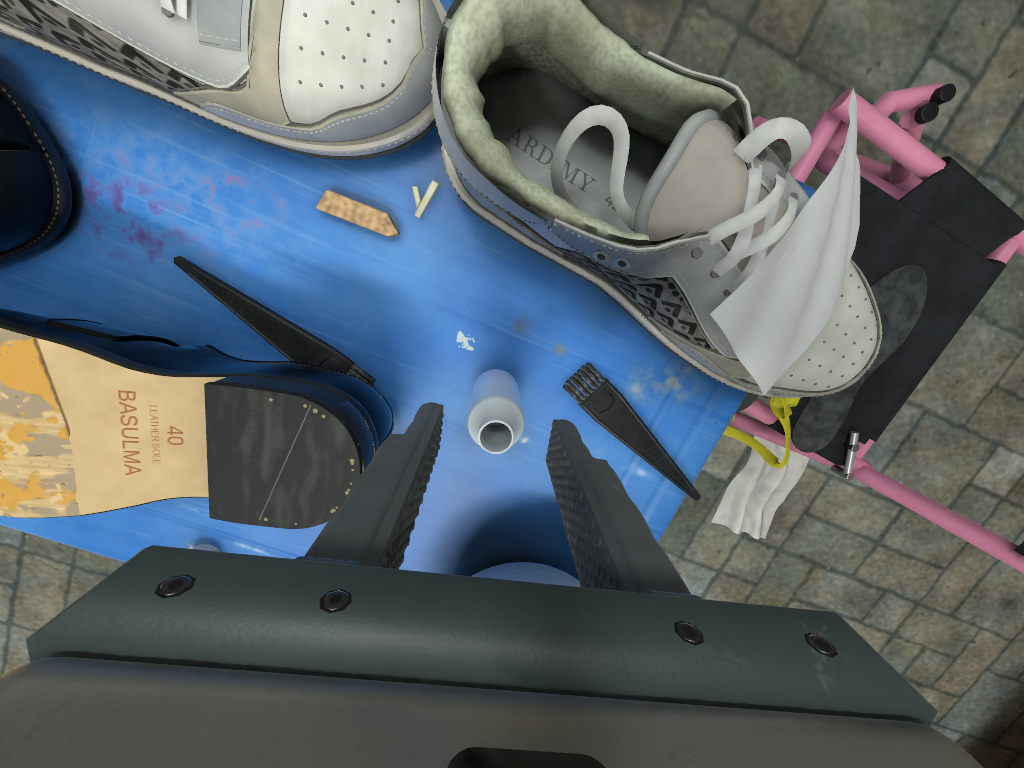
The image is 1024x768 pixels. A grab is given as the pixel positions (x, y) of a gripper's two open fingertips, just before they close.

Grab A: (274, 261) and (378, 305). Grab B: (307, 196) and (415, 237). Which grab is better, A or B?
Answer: B

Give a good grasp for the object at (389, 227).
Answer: [[355, 245], [370, 186]]

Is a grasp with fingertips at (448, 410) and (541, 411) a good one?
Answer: Yes

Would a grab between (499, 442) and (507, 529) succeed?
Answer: No

